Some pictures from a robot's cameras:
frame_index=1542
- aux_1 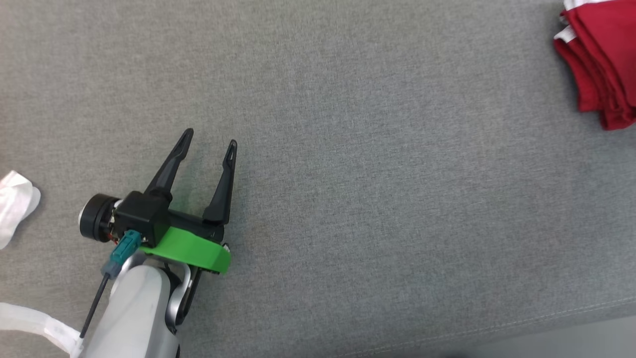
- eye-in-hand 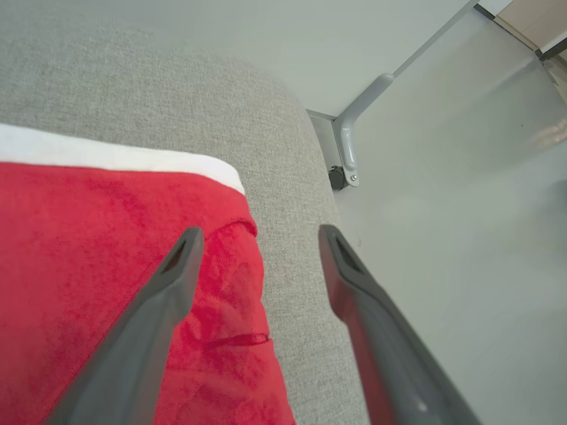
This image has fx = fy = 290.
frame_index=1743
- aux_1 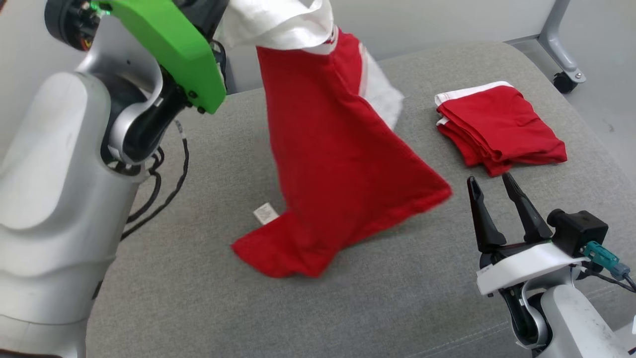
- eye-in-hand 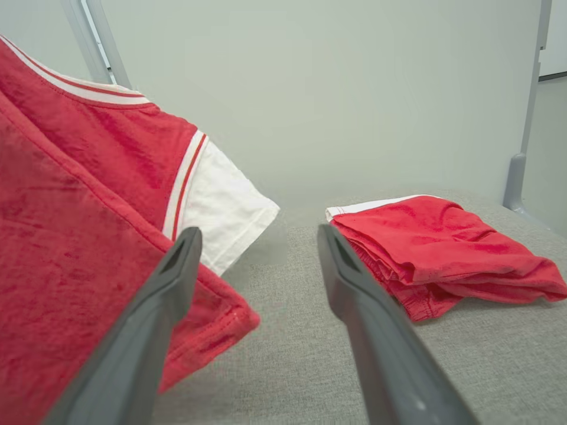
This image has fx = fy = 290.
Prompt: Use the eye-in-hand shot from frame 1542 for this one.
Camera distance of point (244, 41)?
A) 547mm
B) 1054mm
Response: A)

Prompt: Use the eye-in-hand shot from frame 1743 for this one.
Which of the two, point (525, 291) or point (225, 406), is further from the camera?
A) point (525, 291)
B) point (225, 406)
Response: A)

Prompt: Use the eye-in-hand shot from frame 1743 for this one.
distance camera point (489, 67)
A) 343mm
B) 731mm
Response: B)

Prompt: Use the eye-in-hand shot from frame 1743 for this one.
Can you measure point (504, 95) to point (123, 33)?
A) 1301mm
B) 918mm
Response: B)

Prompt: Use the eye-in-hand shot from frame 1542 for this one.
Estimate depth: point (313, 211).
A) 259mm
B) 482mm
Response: A)

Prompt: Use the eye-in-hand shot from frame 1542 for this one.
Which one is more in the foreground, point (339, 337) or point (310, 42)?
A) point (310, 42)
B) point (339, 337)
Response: B)

